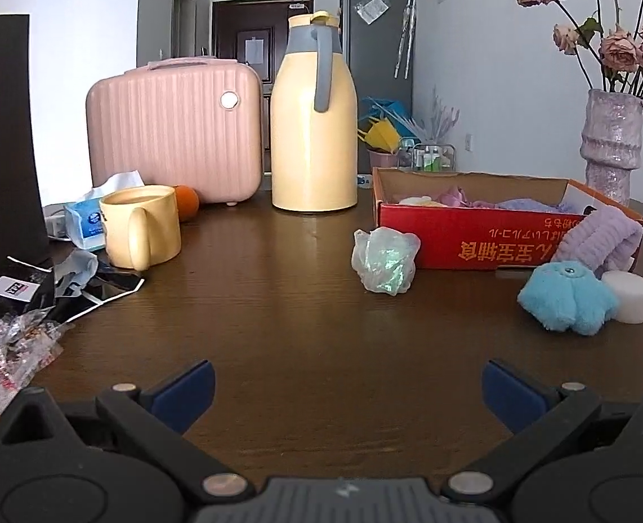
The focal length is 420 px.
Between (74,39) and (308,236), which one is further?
(74,39)

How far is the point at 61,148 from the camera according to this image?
251.8cm

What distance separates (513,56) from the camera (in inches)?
55.45

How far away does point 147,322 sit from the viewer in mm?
335

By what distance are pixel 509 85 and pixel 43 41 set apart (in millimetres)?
2993

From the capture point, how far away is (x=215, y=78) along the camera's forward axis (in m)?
0.585

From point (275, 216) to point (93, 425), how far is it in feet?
1.800

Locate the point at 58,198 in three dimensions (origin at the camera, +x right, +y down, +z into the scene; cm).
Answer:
(-195.5, -45.4, 264.7)

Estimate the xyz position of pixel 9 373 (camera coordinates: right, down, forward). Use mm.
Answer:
(-223, 79, 230)

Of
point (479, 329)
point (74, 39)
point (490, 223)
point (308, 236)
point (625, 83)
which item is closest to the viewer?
point (479, 329)

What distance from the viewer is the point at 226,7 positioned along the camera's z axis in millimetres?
4095

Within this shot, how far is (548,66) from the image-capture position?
1.179 meters

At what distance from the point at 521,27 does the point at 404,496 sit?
173.5cm

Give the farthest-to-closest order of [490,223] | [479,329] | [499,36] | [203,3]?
[203,3] → [499,36] → [490,223] → [479,329]

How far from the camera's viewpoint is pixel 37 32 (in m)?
2.177

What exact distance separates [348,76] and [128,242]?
1.328 ft

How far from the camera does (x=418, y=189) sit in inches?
24.02

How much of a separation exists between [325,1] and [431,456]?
4.924m

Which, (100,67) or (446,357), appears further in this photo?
(100,67)

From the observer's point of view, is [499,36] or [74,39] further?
[74,39]

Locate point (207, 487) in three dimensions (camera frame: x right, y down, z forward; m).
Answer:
(-0.019, 0.036, 0.059)

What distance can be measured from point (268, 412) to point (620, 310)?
310mm

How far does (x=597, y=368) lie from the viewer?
25.4cm
